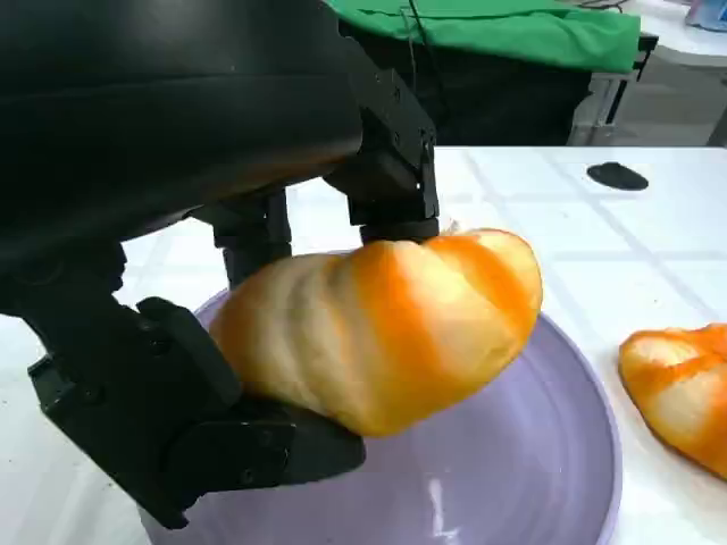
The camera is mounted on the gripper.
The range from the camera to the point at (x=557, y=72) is 65.3 centimeters.
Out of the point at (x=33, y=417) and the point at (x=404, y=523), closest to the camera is the point at (x=404, y=523).
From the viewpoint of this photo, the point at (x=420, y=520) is 17.1 centimeters away.
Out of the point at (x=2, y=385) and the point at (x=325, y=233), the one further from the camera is the point at (x=325, y=233).
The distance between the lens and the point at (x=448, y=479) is 18.4 centimeters.
